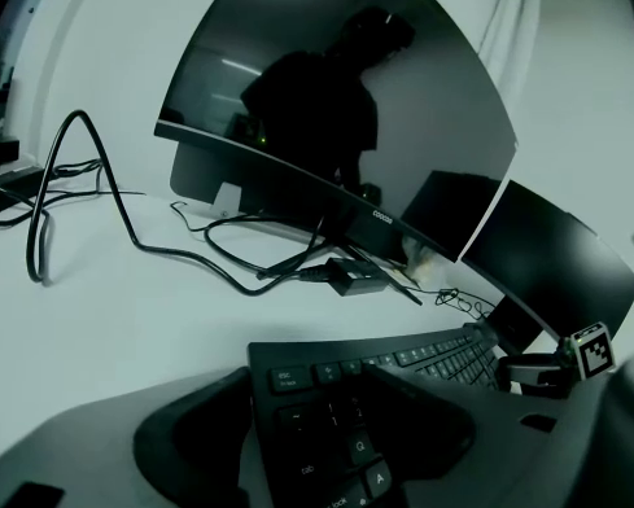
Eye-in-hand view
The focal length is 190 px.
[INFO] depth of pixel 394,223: 12.4 inches.
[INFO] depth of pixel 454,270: 30.0 inches.
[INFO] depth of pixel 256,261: 9.2 inches.
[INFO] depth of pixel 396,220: 12.3 inches.
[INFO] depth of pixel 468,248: 21.4 inches.
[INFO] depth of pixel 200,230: 9.0 inches.
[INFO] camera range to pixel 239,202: 11.7 inches.
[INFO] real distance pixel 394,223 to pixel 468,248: 16.6 inches.
